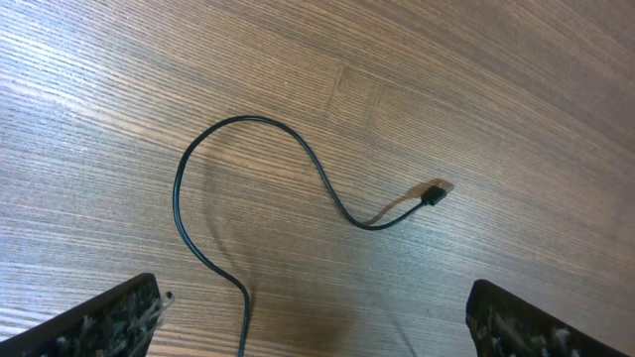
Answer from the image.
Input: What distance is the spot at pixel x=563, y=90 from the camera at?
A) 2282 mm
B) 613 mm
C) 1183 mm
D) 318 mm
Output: D) 318 mm
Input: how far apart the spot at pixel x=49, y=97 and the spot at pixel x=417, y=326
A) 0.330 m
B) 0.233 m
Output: A) 0.330 m
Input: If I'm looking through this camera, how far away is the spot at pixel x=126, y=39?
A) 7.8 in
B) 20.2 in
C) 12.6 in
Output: A) 7.8 in
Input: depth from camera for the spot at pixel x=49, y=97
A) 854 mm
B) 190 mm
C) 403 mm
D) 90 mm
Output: B) 190 mm
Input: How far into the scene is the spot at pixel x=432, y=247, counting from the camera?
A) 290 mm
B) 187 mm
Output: A) 290 mm
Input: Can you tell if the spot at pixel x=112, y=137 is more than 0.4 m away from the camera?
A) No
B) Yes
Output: A) No
